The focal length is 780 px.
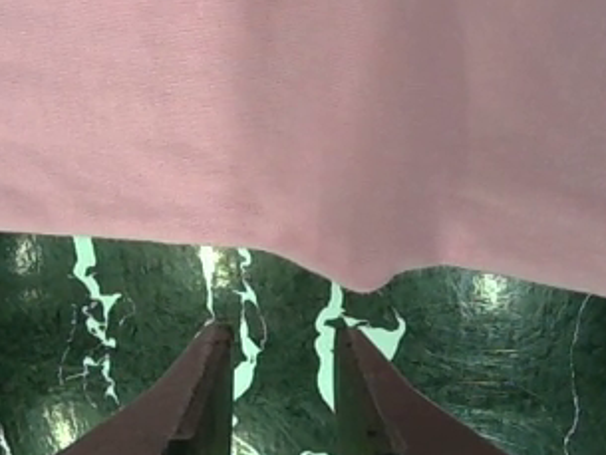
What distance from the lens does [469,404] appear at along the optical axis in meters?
0.202

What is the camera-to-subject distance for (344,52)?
168mm

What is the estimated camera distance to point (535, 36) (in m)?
0.159

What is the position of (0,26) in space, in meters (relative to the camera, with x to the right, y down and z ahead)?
(-0.072, -0.048, 0.185)

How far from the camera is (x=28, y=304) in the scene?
222mm

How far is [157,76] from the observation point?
18.1 centimetres

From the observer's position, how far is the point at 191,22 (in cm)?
17.4

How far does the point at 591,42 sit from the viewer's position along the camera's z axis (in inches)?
6.19

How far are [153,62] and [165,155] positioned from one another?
23 mm

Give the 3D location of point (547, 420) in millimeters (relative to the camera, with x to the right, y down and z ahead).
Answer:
(63, 49, 199)

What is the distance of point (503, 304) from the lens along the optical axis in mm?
188

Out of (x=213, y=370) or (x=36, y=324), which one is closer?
(x=213, y=370)

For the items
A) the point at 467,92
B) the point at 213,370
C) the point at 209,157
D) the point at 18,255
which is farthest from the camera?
the point at 18,255

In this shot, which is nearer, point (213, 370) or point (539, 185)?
point (213, 370)

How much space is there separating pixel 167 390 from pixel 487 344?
10.7cm

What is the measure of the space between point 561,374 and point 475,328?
24mm

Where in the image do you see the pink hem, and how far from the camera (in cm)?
(322, 18), 16.6 cm

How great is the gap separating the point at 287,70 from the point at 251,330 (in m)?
0.072
